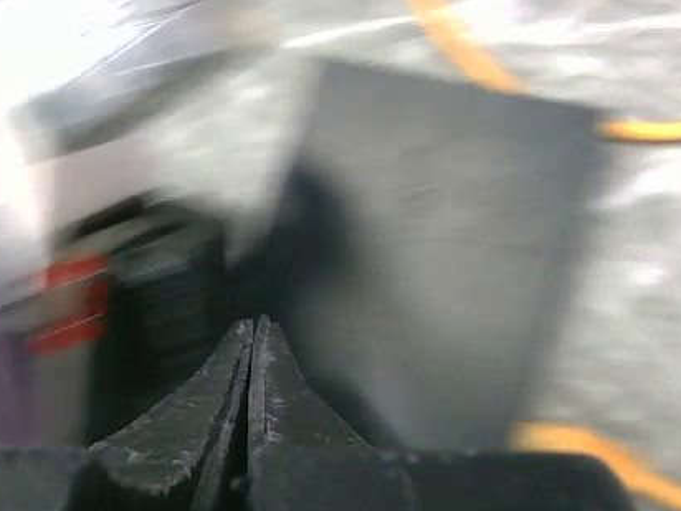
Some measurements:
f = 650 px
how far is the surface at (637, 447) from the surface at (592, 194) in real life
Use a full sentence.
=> As the crow flies, the surface at (592, 194) to the surface at (637, 447) is 3.2 inches.
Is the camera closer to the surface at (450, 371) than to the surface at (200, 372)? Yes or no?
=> No
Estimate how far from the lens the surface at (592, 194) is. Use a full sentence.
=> From where the picture was taken, the surface at (592, 194) is about 8.9 inches away.
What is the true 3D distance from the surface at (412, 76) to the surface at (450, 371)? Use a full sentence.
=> Between the surface at (412, 76) and the surface at (450, 371), the distance is 3.9 inches.
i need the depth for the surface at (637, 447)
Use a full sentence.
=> The scene depth at the surface at (637, 447) is 8.2 inches.
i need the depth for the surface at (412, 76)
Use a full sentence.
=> From the lens, the surface at (412, 76) is about 8.8 inches away.
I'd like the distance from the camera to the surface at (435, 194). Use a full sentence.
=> From where the picture was taken, the surface at (435, 194) is about 8.4 inches away.
